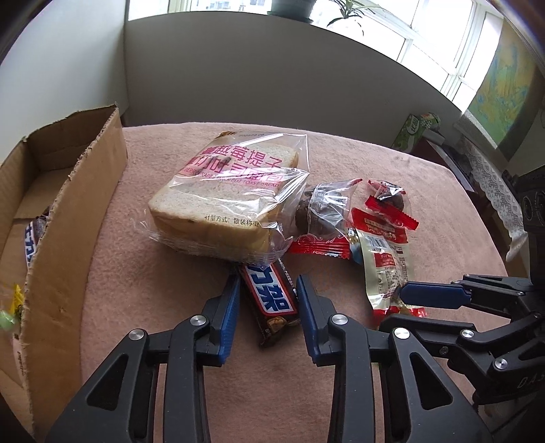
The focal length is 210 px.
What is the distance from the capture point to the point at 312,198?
151mm

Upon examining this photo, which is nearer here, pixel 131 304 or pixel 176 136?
pixel 131 304

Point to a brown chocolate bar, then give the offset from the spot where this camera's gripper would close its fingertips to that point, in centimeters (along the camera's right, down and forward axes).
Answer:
(269, 296), offset (0.1, 0.6, -1.5)

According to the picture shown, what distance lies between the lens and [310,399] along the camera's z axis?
93 millimetres

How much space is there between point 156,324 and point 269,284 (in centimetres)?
7.5

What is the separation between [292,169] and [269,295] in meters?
0.086

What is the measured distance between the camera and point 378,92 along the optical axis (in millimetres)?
605

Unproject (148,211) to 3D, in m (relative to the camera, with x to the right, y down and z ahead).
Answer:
(-0.096, -0.012, 0.148)

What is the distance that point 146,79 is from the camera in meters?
0.455

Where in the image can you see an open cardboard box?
[68,191]

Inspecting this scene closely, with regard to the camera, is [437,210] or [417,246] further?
[437,210]

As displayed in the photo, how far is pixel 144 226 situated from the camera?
137mm

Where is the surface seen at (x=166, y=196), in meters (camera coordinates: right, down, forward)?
(-0.064, -0.019, 0.120)

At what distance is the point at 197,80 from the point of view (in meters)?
0.510

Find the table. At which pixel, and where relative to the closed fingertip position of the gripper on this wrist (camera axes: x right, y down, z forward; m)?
(130,284), offset (-0.091, 0.004, -0.016)

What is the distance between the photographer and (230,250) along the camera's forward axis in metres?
0.113

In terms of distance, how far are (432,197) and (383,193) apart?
6.70 inches

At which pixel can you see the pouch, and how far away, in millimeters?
(385,262), 144 millimeters

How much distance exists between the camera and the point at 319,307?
8.9cm

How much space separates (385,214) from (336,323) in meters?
0.131

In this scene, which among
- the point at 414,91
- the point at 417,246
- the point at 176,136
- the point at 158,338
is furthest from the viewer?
the point at 414,91
